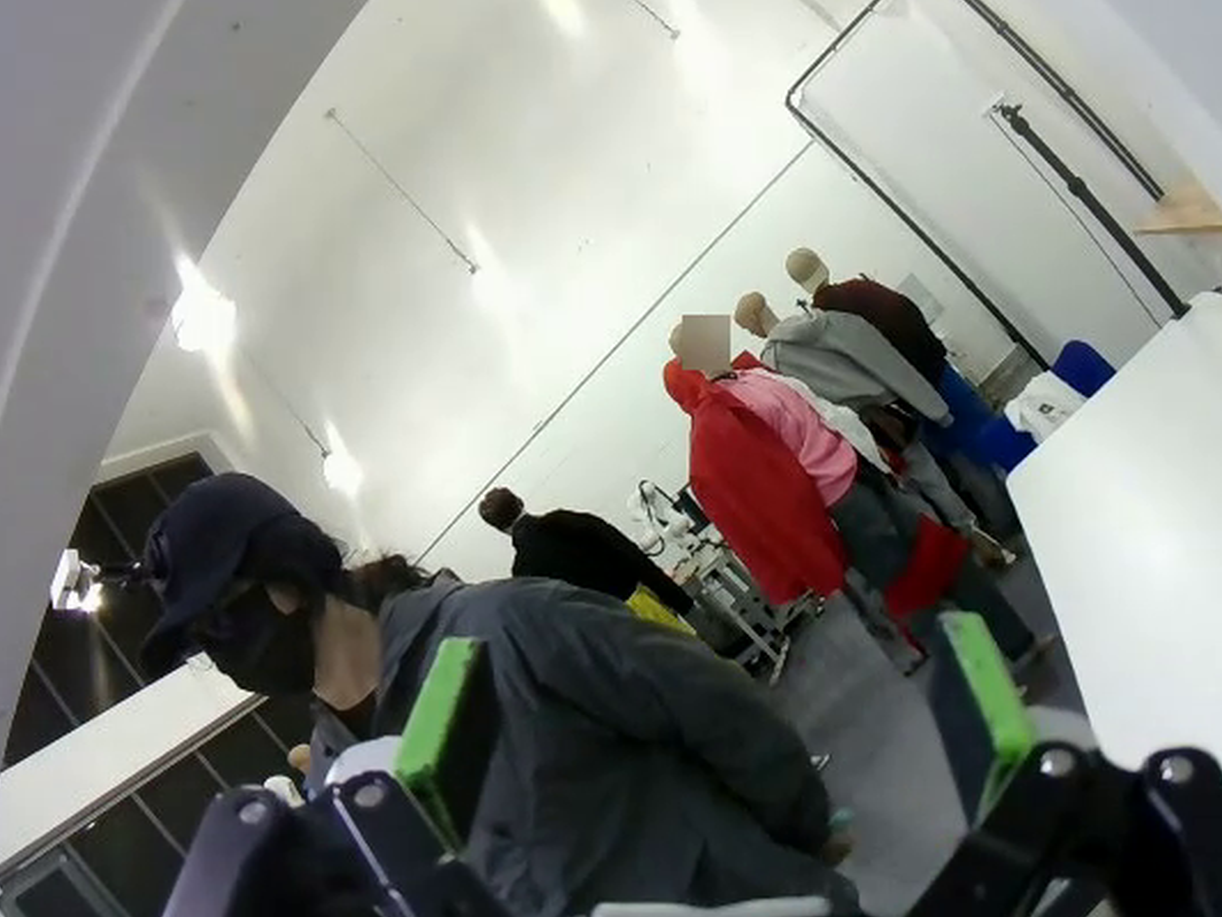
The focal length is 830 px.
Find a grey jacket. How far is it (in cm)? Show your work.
Pixel: (832, 350)
Edge pixels: (776, 324), (947, 410)
Size in the image = √((947 − 776)² + (410 − 324)²) = 191 px
Physical size ≈ 77.2 cm
Depth = focal length × physical size / size in the image = 830 × 77.2 / 191 = 335.5 cm
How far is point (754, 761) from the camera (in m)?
0.78
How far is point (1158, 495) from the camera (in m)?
1.00
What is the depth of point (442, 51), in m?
5.24
